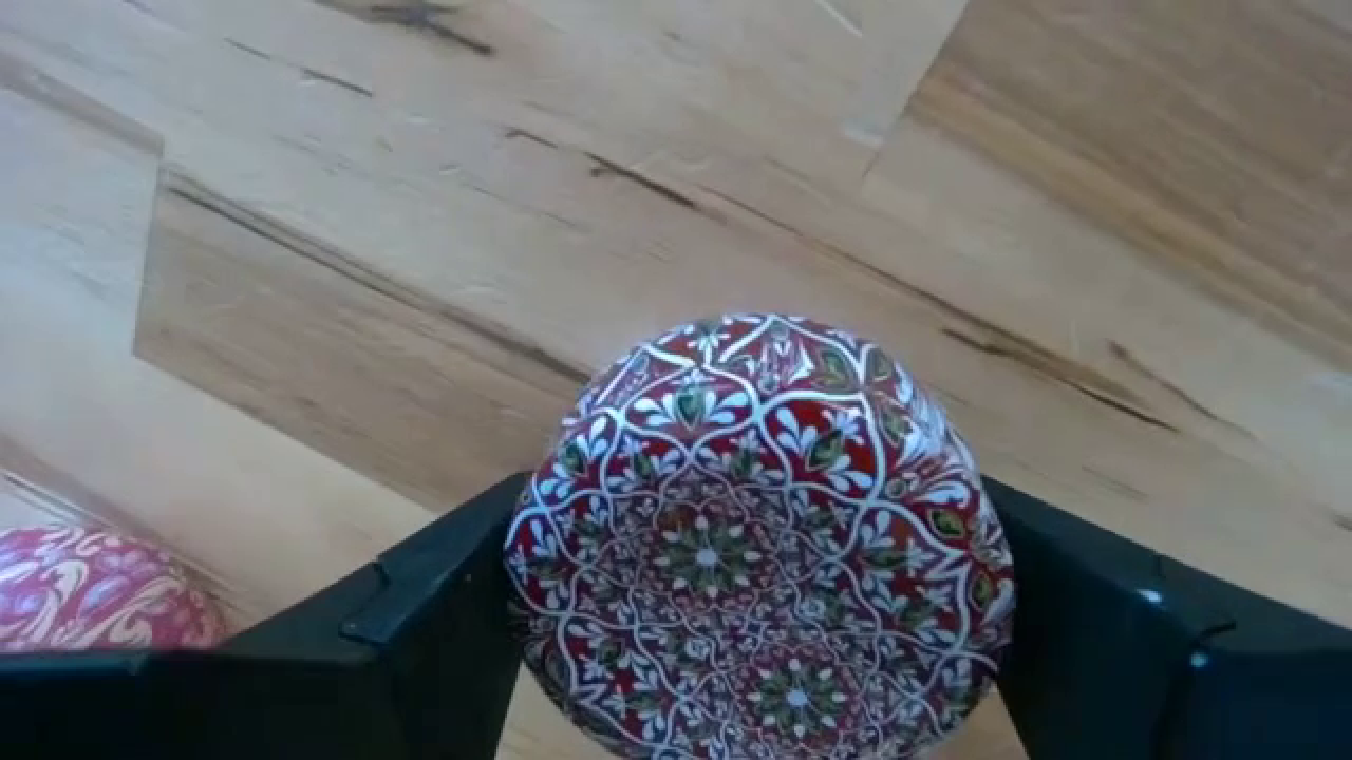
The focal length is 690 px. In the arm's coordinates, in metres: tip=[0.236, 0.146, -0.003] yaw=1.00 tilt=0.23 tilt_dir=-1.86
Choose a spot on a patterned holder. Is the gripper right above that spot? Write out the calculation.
Patterned holder: at (763, 537)
Going straight down, the gripper lands at: (756, 499)
Error right in the image ≈ 0.004 m
Error up in the image ≈ 0.014 m (as if seen from straight overhead; perspective puts the point's pixel below the landing spot)
Image right, in the arm's axes = (cos(yaw), sin(yaw)) = (cos(1.00), sin(1.00)) = (0.540, 0.841)
Image up, in the arm's axes = (-sin(yaw), cos(yaw)) = (-0.841, 0.540)
Move = error right * image right + error up * image up = 0.004 * (0.540, 0.841) + 0.014 * (-0.841, 0.540) = (-0.010, 0.011) m
New position = tip + move = (0.236, 0.146) + (-0.010, 0.011) = (0.226, 0.157) m
Length of the move = sqrt((-0.010)^2 + 0.011^2) = 0.015 m
Lined up (within 0.02 m)? 0.015 < 0.02, so yes
